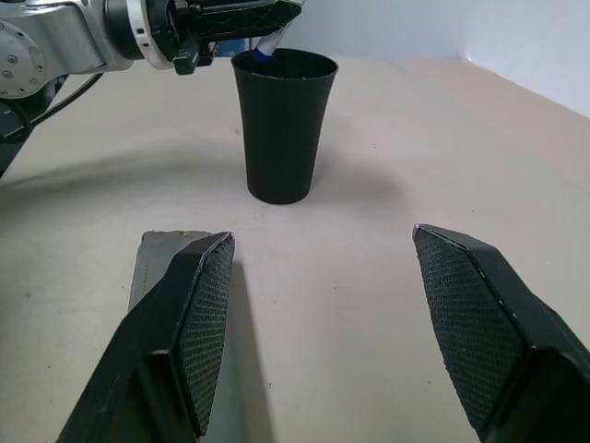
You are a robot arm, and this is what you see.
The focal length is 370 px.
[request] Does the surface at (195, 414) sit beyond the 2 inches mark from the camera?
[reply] yes
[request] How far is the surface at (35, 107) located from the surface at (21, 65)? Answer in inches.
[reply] 1.5 inches
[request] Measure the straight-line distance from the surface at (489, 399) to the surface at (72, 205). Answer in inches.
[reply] 13.3 inches
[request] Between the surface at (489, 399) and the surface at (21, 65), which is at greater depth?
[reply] the surface at (21, 65)
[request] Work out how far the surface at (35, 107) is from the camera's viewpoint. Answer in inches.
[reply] 11.5 inches
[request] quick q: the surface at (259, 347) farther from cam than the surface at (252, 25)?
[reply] no
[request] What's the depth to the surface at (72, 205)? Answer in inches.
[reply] 12.3 inches
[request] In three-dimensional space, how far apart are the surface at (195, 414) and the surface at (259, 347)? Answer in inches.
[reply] 6.0 inches
